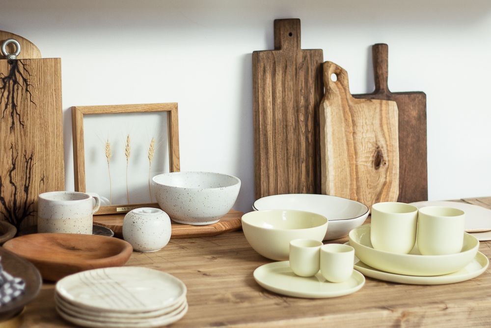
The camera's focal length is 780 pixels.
Operator: Now find how far the pale yellow bowl at (411,258) is from the speckled white bowl at (196,195).
Robot: 0.48 meters
Operator: Estimate the real-world distance between the white plate at (430,280) and the shallow wooden dish at (69,252).
Robot: 0.68 meters
Operator: How long does the white plate at (430,280) measure from end to end?
Robot: 0.24 meters
Operator: i need the depth for the white plate at (430,280)
Robot: 1.41 meters
